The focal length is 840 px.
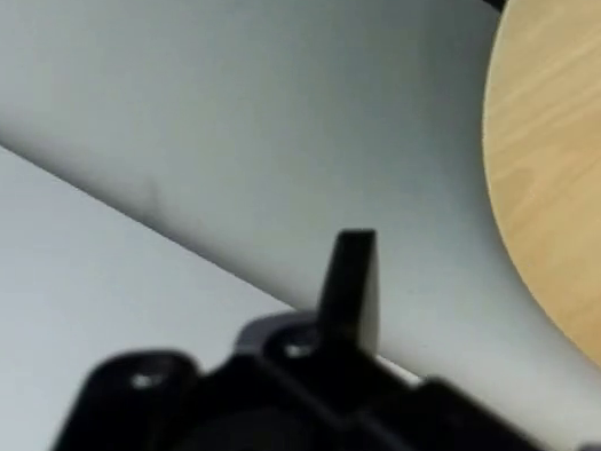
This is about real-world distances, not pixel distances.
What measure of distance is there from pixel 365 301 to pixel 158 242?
1.863 feet

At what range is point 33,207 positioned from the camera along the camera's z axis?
0.657 meters

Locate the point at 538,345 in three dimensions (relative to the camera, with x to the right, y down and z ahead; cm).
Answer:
(24.1, 12.2, 83.6)

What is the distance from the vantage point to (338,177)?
84.2cm

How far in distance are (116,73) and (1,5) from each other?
0.109 metres

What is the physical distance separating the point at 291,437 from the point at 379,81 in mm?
883

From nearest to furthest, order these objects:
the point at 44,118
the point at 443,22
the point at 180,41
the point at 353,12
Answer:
the point at 44,118 → the point at 180,41 → the point at 353,12 → the point at 443,22

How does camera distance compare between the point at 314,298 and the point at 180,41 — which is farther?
the point at 180,41

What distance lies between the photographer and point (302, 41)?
94.7 centimetres

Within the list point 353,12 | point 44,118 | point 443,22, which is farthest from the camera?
point 443,22

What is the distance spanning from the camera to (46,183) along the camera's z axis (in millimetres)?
679

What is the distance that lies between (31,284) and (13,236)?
4.1cm

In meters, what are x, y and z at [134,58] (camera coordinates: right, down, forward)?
(-0.151, -0.156, 0.810)

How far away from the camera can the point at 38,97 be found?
73.9 cm

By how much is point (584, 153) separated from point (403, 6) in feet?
1.698

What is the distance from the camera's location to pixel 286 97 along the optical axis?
0.879 meters

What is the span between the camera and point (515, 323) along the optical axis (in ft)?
2.750

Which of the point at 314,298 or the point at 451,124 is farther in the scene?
the point at 451,124

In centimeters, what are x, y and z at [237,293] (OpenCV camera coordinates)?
(-4.8, 5.3, 68.8)

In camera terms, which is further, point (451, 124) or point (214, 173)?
point (451, 124)

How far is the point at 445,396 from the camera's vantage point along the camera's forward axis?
3.80 inches

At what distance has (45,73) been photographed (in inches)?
29.70

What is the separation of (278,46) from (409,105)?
0.168 metres
